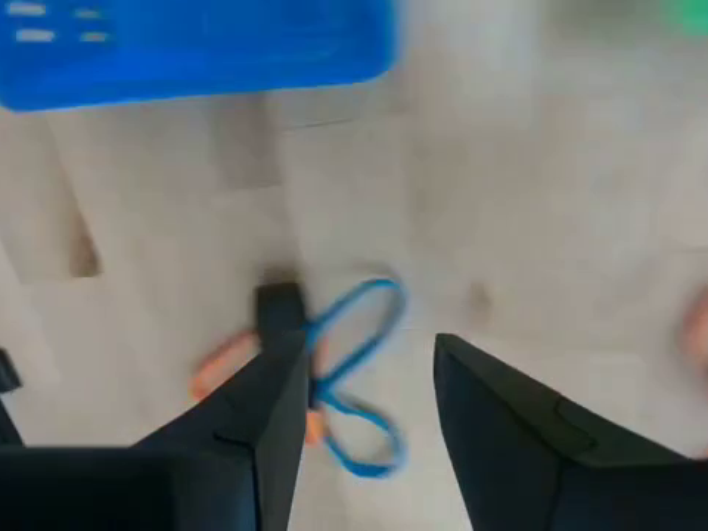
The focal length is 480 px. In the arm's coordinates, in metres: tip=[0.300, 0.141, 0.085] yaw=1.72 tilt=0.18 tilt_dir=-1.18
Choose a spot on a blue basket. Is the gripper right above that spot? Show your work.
Blue basket: pixel (68, 52)
Where the gripper would land: (399, 224)
Gap right in the image ≈ -0.109 m
Gap up in the image ≈ 0.063 m
Image right, in the arm's axes = (cos(yaw), sin(yaw)) = (cos(1.72), sin(1.72)) = (-0.149, 0.989)
Image up, in the arm's axes = (-sin(yaw), cos(yaw)) = (-0.989, -0.149)
Move = gap right × image right + gap up × image up = -0.109 × (-0.149, 0.989) + 0.063 × (-0.989, -0.149) = (-0.046, -0.117) m
Goal = tip + move = (0.300, 0.141) + (-0.046, -0.117) = (0.254, 0.024) m
Length of the move = √((-0.046)² + (-0.117)²) = 0.126 m
Lined up (within 0.02 m)? 0.126 ≥ 0.02, so no
